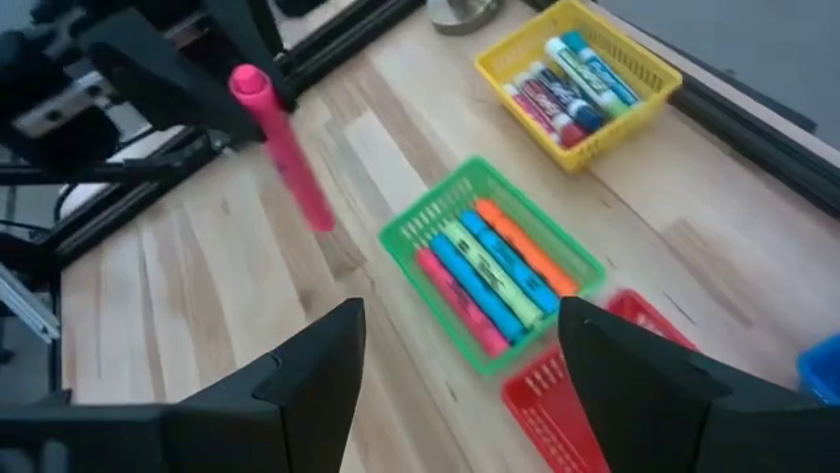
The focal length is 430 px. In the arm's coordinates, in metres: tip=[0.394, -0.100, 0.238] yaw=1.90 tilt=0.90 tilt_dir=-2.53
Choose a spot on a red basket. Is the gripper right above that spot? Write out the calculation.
Red basket: at (538, 393)
Going straight down, the gripper lands at: (545, 412)
Offset right in the picture: about -0.003 m
Offset up in the picture: about 0.013 m
Picture right, in the arm's axes = (cos(yaw), sin(yaw)) = (cos(1.90), sin(1.90)) = (-0.323, 0.946)
Picture up, in the arm's axes = (-sin(yaw), cos(yaw)) = (-0.946, -0.323)
Move = offset right * picture right + offset up * picture up = -0.003 * (-0.323, 0.946) + 0.013 * (-0.946, -0.323) = (-0.011, -0.007) m
Goal = tip + move = (0.394, -0.100) + (-0.011, -0.007) = (0.383, -0.107) m
Distance to move = sqrt((-0.011)^2 + (-0.007)^2) = 0.013 m
Lined up (within 0.02 m)? 0.013 < 0.02, so yes
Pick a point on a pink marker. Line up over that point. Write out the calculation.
Pink marker: at (250, 84)
Going straight down, the gripper lands at: (545, 412)
Offset right in the picture: about -0.086 m
Offset up in the picture: about 0.106 m
Picture right, in the arm's axes = (cos(yaw), sin(yaw)) = (cos(1.90), sin(1.90)) = (-0.323, 0.946)
Picture up, in the arm's axes = (-sin(yaw), cos(yaw)) = (-0.946, -0.323)
Move = offset right * picture right + offset up * picture up = -0.086 * (-0.323, 0.946) + 0.106 * (-0.946, -0.323) = (-0.072, -0.116) m
Goal = tip + move = (0.394, -0.100) + (-0.072, -0.116) = (0.322, -0.216) m
Distance to move = sqrt((-0.072)^2 + (-0.116)^2) = 0.137 m
Lined up to begin with (within 0.02 m)? 0.137 >= 0.02, so no
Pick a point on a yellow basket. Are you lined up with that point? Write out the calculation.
Yellow basket: at (654, 79)
Going straight down, the gripper lands at: (545, 412)
Offset right in the picture: about 0.125 m
Offset up in the picture: about 0.252 m
Picture right, in the arm's axes = (cos(yaw), sin(yaw)) = (cos(1.90), sin(1.90)) = (-0.323, 0.946)
Picture up, in the arm's axes = (-sin(yaw), cos(yaw)) = (-0.946, -0.323)
Move = offset right * picture right + offset up * picture up = 0.125 * (-0.323, 0.946) + 0.252 * (-0.946, -0.323) = (-0.279, 0.037) m
Goal = tip + move = (0.394, -0.100) + (-0.279, 0.037) = (0.115, -0.063) m
Distance to move = sqrt((-0.279)^2 + 0.037^2) = 0.281 m
Lined up (within 0.02 m)? 0.281 >= 0.02, so no
